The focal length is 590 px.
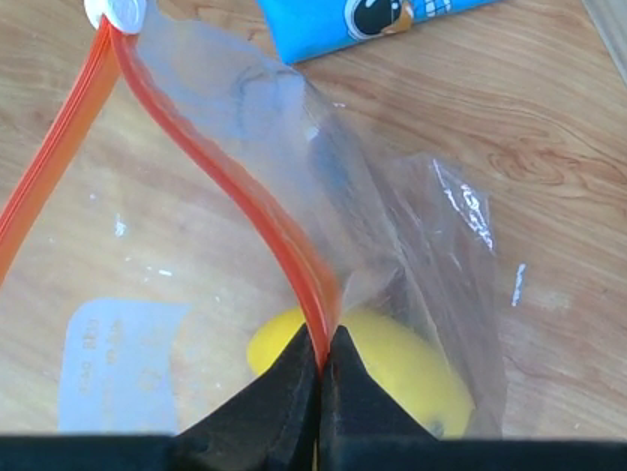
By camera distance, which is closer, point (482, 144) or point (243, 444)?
point (243, 444)

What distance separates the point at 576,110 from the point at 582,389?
0.551ft

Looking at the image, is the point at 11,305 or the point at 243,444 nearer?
the point at 243,444

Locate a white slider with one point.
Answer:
[114,5]

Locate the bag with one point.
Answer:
[384, 222]

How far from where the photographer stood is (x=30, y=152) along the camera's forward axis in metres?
0.398

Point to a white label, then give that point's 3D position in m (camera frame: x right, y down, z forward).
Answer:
(114, 365), at (-0.129, 0.085, 0.383)

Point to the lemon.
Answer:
(384, 357)

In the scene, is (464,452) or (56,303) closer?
(464,452)

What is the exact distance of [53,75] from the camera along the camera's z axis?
39.9cm

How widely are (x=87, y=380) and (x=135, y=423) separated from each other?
0.044 m

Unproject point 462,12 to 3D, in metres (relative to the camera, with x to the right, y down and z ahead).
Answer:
(0.092, -0.137, 0.359)

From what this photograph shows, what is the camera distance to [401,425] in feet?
0.270

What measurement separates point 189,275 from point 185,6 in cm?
17.4

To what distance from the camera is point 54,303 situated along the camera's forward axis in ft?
1.278

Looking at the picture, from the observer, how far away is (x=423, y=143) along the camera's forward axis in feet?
1.176

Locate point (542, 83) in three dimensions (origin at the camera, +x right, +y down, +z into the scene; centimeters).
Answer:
(13.9, -9.2, 34.9)

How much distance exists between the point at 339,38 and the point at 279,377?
28.3 cm

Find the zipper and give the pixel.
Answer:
(215, 159)

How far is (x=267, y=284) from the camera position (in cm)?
36.9

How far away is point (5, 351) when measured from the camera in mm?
393

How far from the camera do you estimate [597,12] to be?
13.24 inches
